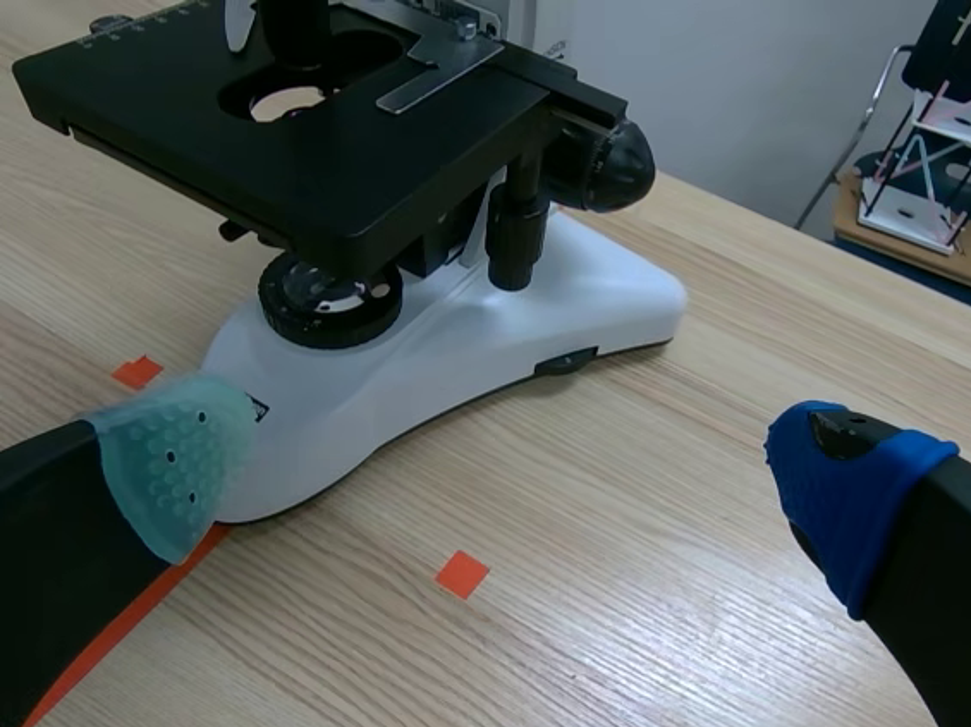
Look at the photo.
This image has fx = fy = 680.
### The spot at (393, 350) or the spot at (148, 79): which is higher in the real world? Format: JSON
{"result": "spot at (148, 79)"}

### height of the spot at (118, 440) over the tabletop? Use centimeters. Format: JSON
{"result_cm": 23.1}

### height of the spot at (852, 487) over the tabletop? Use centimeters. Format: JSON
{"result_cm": 23.5}

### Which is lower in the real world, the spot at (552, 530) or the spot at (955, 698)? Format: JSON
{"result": "spot at (552, 530)"}

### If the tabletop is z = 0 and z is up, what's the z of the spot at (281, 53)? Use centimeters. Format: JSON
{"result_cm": 19.0}

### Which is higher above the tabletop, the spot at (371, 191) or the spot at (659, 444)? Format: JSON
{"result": "spot at (371, 191)"}

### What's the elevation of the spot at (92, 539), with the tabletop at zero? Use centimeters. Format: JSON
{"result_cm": 22.5}

